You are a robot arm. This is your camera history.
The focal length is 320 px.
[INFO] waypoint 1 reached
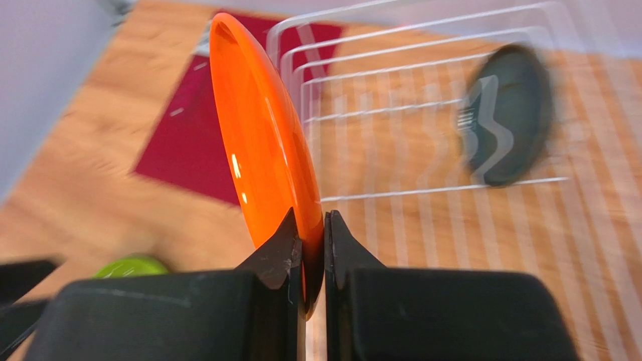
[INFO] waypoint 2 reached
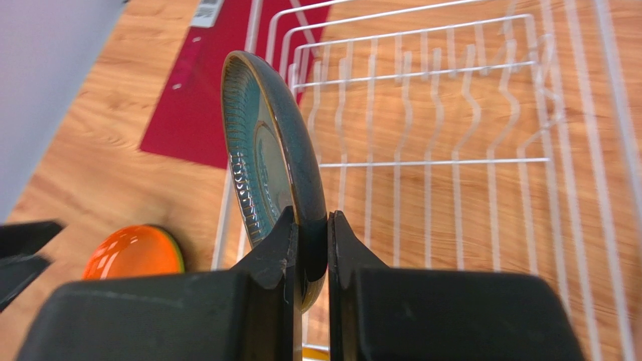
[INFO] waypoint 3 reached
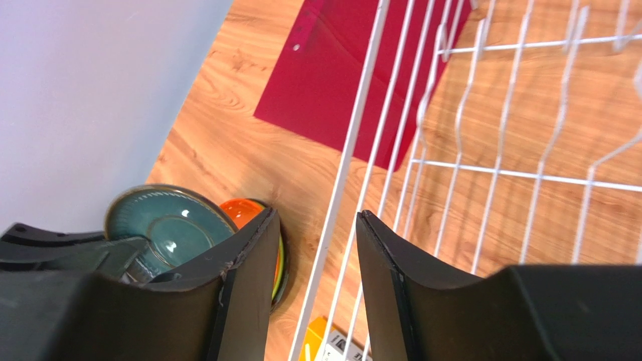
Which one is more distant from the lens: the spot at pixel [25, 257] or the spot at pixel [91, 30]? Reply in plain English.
The spot at pixel [91, 30] is the more distant one.

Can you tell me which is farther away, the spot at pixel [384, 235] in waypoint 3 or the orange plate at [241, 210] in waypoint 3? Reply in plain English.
The orange plate at [241, 210] in waypoint 3, I'd say.

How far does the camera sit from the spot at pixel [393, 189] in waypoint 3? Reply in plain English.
334 millimeters.

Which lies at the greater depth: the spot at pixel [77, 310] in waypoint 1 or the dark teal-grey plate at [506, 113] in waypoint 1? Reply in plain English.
That would be the dark teal-grey plate at [506, 113] in waypoint 1.

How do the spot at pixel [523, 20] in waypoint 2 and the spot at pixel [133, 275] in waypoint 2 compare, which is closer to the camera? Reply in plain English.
The spot at pixel [523, 20] in waypoint 2, I think.

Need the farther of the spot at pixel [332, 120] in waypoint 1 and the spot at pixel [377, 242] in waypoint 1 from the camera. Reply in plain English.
It would be the spot at pixel [332, 120] in waypoint 1.

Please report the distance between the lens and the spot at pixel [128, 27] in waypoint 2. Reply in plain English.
Estimated at 603 millimeters.

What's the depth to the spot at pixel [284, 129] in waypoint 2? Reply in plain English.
Its depth is about 116 millimeters.

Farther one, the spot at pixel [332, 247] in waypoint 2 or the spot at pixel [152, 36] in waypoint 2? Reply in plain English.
The spot at pixel [152, 36] in waypoint 2 is the farther one.

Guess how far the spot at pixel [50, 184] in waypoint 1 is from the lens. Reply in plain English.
Roughly 521 millimeters.

